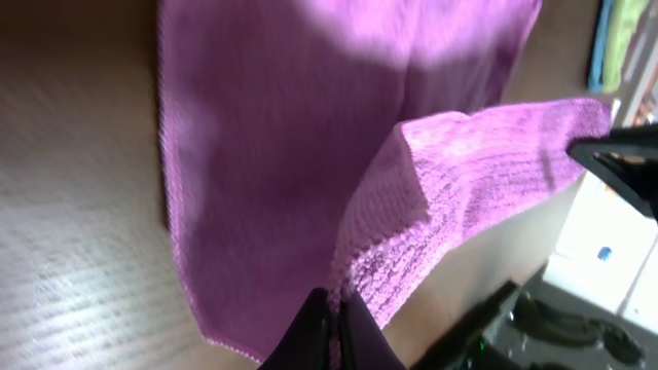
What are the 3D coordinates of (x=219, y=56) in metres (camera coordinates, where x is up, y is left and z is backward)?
(0.051, 0.044, -0.131)

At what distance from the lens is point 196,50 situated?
0.125 meters

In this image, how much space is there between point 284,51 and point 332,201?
0.087 m

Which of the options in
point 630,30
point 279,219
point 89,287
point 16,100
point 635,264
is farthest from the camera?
point 635,264

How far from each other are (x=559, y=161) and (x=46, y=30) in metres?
0.300

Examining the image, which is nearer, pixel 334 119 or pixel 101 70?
pixel 101 70

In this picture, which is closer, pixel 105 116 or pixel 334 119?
pixel 105 116

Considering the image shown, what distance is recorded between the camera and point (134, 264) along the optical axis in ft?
0.453

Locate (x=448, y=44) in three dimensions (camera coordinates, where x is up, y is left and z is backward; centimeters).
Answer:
(9.7, -8.1, -22.9)

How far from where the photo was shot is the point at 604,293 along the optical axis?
2.746 m

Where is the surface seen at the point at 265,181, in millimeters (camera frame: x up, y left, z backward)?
(2, 32, -163)

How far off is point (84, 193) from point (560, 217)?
908 millimetres

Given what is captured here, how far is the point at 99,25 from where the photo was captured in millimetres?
104

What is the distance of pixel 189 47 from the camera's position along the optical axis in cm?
12.3

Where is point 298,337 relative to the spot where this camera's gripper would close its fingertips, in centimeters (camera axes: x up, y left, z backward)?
(0.4, 0.5, 3.1)

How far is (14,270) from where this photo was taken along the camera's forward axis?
0.111m

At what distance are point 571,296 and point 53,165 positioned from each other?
12.094 feet

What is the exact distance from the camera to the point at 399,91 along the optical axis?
208 millimetres

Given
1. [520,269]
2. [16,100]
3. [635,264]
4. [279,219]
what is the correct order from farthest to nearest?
[635,264]
[520,269]
[279,219]
[16,100]

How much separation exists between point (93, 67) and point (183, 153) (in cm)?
4.1

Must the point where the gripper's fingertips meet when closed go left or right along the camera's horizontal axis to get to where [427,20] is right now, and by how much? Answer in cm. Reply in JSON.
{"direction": "right", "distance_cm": 6.0}

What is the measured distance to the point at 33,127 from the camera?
10.2 centimetres

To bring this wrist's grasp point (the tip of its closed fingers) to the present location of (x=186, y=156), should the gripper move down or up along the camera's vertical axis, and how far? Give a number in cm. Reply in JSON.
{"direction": "up", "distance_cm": 4.5}

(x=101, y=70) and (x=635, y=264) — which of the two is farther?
(x=635, y=264)

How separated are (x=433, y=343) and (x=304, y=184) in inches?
14.58

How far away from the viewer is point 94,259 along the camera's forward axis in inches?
4.98

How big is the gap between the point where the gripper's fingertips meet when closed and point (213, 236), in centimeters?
8.0
